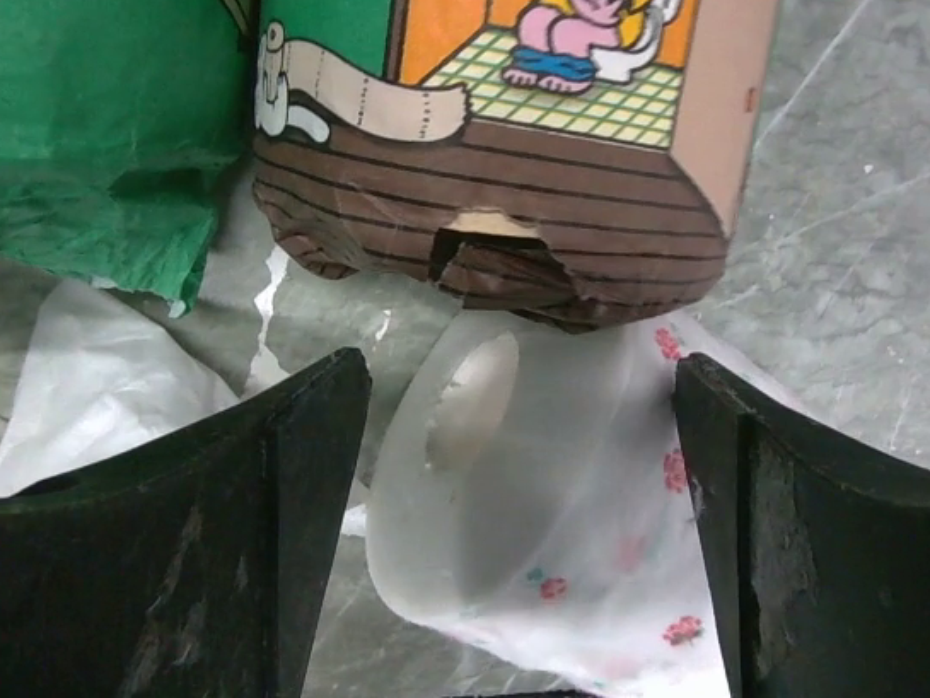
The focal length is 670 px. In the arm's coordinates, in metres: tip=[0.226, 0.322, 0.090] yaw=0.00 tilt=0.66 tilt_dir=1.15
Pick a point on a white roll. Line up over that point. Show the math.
White roll: pixel (531, 531)
Spot straight below the gripper: (524, 347)
Gap right in the image ≈ -0.006 m
Gap up in the image ≈ -0.029 m
Image right, in the arm's axes = (cos(yaw), sin(yaw)) = (cos(0.00), sin(0.00)) = (1.000, 0.000)
Image up, in the arm's axes = (-sin(yaw), cos(yaw)) = (0.000, 1.000)
Move = gap right × image right + gap up × image up = -0.006 × (1.000, 0.000) + (-0.029) × (0.000, 1.000) = (-0.006, -0.029) m
New position = tip + move = (0.226, 0.322) + (-0.006, -0.029) = (0.220, 0.293) m
Length of the move = √((-0.006)² + (-0.029)²) = 0.030 m
Lined up already (within 0.02 m)? 0.030 ≥ 0.02, so no
